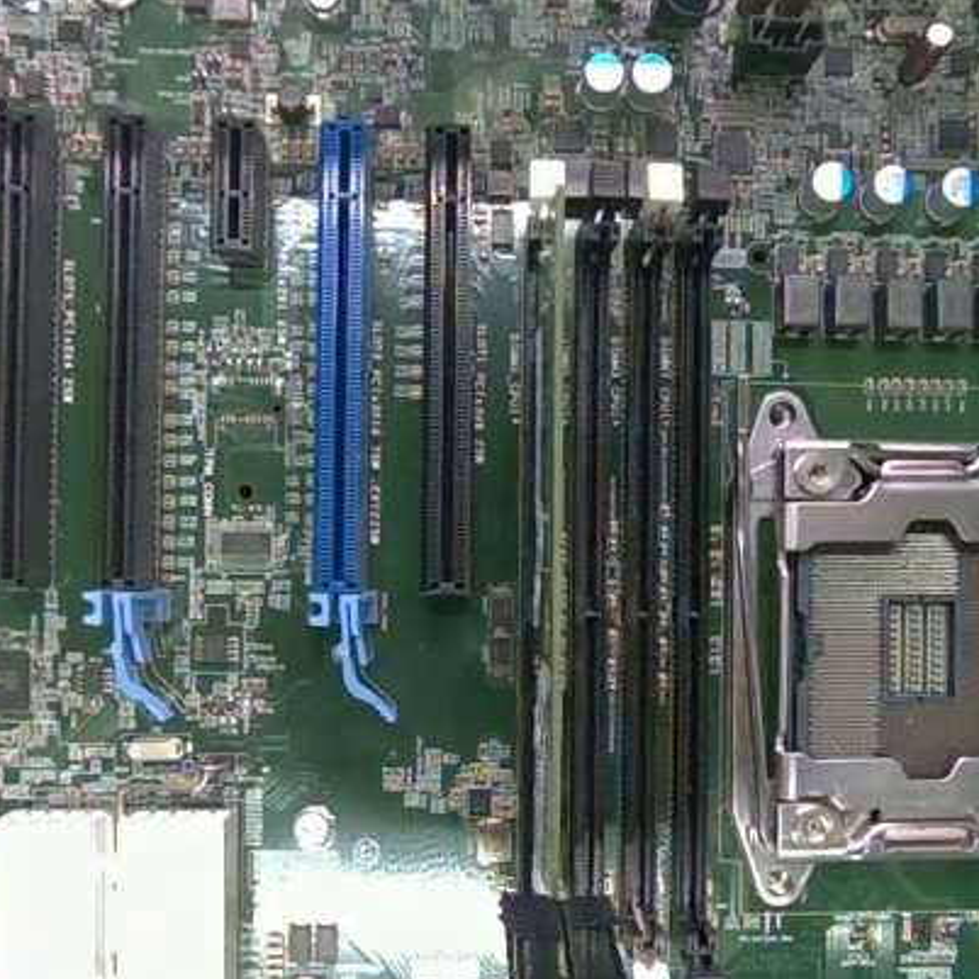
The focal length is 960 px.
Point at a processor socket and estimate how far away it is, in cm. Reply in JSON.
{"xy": [919, 646], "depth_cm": 19.5}
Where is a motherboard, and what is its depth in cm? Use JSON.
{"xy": [388, 456], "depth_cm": 19.2}
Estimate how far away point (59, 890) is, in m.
0.178
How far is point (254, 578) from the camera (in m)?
0.191
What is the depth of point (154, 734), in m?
0.190
